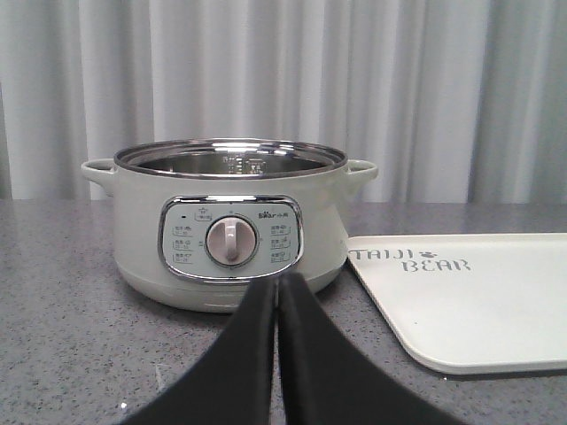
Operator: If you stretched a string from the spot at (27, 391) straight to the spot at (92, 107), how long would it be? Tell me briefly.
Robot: The straight-line distance between the spot at (27, 391) and the spot at (92, 107) is 55.3 centimeters.
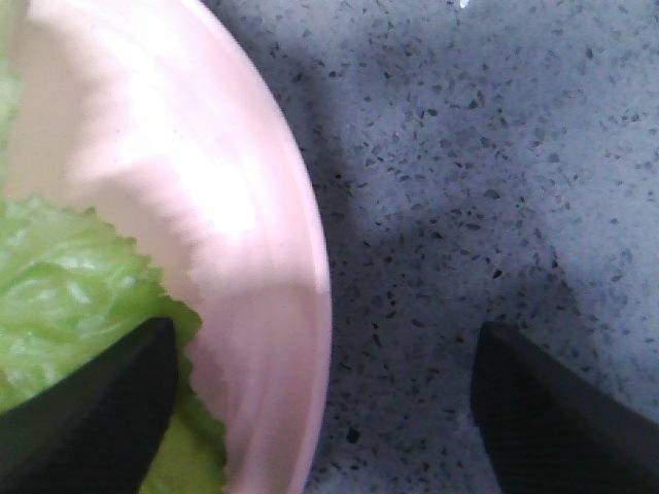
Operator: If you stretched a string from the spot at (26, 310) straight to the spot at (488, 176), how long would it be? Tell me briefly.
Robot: The straight-line distance between the spot at (26, 310) and the spot at (488, 176) is 11.8 centimeters.
